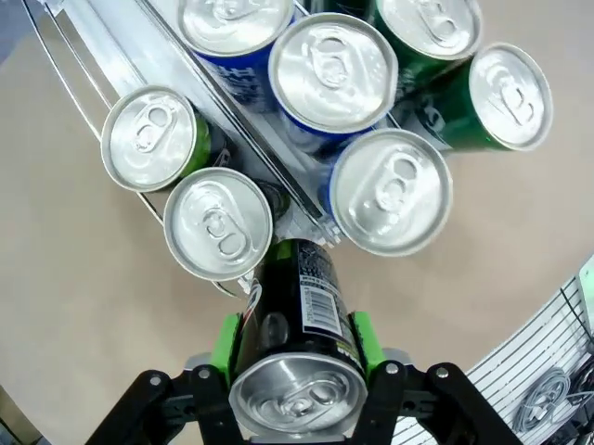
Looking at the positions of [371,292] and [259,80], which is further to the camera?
[371,292]

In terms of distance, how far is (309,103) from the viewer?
0.127 metres

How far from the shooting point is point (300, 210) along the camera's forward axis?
27.0cm

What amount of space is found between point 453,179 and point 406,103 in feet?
0.353

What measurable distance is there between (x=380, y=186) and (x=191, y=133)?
0.086 meters

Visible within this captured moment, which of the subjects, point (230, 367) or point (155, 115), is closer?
point (230, 367)

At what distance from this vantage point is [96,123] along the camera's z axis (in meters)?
0.259

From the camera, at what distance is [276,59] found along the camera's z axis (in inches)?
4.84

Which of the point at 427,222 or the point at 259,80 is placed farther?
the point at 259,80

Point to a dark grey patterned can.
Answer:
(299,306)

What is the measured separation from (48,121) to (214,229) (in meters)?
0.262

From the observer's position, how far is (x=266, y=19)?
0.397 ft

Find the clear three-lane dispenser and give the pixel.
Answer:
(186, 65)

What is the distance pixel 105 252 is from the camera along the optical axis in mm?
279

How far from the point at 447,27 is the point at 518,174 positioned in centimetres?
21.8

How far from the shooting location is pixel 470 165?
0.895ft

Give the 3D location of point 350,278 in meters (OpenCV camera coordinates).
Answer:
(0.045, 0.047, 0.287)

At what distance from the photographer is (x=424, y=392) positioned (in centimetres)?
9.5

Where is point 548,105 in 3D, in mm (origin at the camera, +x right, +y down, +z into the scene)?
(124, -59, 125)
